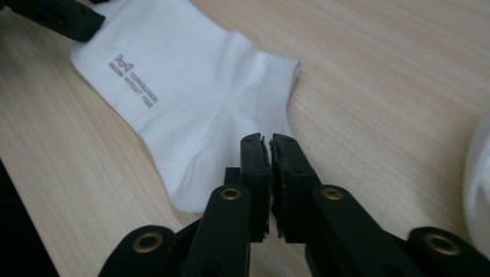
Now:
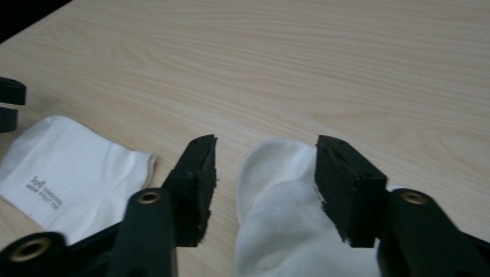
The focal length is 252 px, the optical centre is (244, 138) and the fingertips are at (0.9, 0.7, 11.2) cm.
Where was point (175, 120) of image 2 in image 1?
[321, 22]
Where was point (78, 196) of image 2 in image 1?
[180, 97]
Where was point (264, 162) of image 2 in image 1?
out of view
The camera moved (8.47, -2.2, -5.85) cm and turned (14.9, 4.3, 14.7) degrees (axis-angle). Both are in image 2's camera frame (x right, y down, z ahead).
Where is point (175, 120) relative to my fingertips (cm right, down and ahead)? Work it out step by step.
In image 1: (321, 22)
Lens distortion: small
With the camera's turn undone = (321, 22) rotated by (-14.9, -4.3, -14.7) degrees = (275, 83)
Parallax in x = 275 - 175 = 100 px
Pixels from centre = 275 - 244 = 31 px
Depth = (focal length * move right - pixels from centre * move ahead) / parallax = (252 * 8.47 - 31 * (-5.85)) / 100 = (2134.44 - (-181.35)) / 100 = 2315.79 / 100 = 23.2 cm
Right of the camera = (x - centre x) * depth / focal length = (175 - 244) * 23.2 / 252 = -6.4 cm
Down from the camera = (y - centre y) * depth / focal length = (120 - 138) * 23.2 / 252 = -1.7 cm
From the fingertips = (right, down, depth) - fingertips = (-6.4, -1.7, 23.2) - (0.9, 0.7, 11.2) = (-7.3, -2.4, 12.0) cm
Would closing now pinch that exact spot? no
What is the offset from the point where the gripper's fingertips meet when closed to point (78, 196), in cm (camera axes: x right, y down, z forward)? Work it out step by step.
In image 1: (180, 97)
Lens distortion: small
With the camera's turn undone = (180, 97) rotated by (-14.9, -4.3, -14.7) degrees = (159, 183)
Parallax in x = 159 - 78 = 81 px
Pixels from centre = 159 - 244 = -85 px
Depth = (focal length * move right - pixels from centre * move ahead) / parallax = (252 * 8.47 - (-85) * (-5.85)) / 81 = (2134.44 - 497.25) / 81 = 1637.19 / 81 = 20.2 cm
Right of the camera: about -13.5 cm
Down from the camera: about 4.7 cm
From the fingertips = (right, down, depth) - fingertips = (-13.5, 4.7, 20.2) - (0.9, 0.7, 11.2) = (-14.4, 4.0, 9.0) cm
Would closing now pinch that exact spot? no
